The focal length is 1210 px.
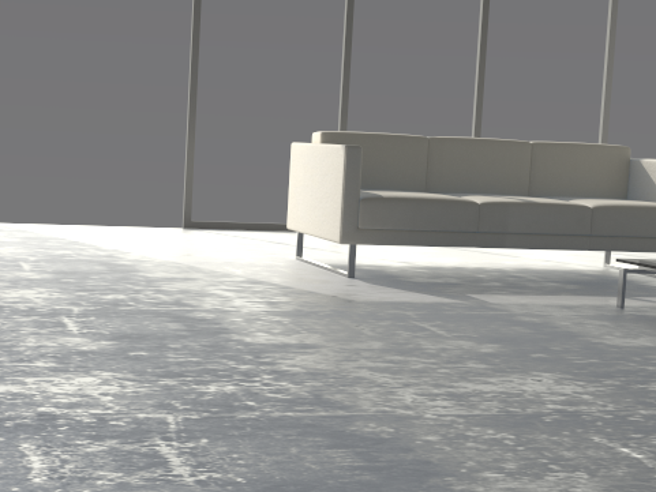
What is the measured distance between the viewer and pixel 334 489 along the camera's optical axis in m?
2.10

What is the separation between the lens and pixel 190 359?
323 cm

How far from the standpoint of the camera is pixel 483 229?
5608mm

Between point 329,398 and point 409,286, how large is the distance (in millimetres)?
2419

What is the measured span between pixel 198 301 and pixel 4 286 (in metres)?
0.75

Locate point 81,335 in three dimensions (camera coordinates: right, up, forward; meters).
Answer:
(-0.72, -0.26, 3.48)

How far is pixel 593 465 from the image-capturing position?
7.90 ft

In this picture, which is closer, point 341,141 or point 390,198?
point 390,198

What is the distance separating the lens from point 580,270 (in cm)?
644

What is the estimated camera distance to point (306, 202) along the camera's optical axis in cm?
586

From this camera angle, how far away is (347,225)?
5401 millimetres

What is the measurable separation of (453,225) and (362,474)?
3416 mm

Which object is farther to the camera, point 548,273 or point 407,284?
point 548,273

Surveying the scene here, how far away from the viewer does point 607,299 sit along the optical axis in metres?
5.22

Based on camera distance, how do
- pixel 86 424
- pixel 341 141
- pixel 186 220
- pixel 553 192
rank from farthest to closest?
pixel 186 220 > pixel 553 192 > pixel 341 141 > pixel 86 424

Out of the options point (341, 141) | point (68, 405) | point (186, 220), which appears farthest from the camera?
point (186, 220)

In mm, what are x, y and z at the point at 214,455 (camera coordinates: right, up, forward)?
(-213, -395, 2267)

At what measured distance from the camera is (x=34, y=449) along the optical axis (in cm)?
222

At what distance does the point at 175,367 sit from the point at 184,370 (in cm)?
4

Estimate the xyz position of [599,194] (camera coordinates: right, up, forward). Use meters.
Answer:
(1.40, 0.27, 6.47)

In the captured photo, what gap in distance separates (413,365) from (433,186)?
9.51 ft

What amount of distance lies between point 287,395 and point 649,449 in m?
0.80

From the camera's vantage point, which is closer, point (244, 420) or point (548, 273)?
point (244, 420)
